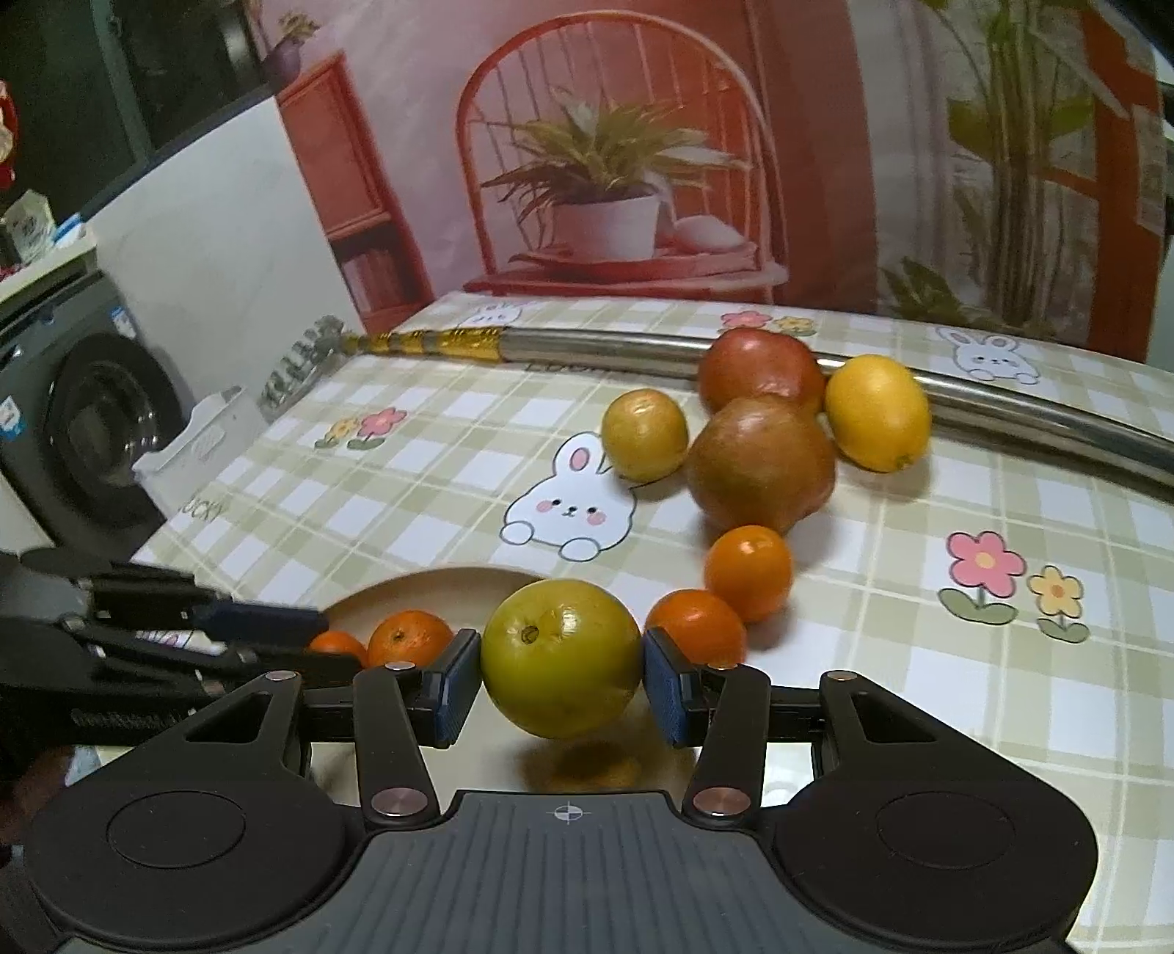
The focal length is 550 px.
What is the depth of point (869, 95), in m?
0.382
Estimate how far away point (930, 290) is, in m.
0.503
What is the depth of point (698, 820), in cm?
5.6
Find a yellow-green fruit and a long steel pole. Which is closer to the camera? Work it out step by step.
Yellow-green fruit: at (562, 657), depth ≈ 12.2 cm
Long steel pole: at (1028, 417), depth ≈ 22.0 cm
Comparison: 12.2 < 22.0
Answer: yellow-green fruit
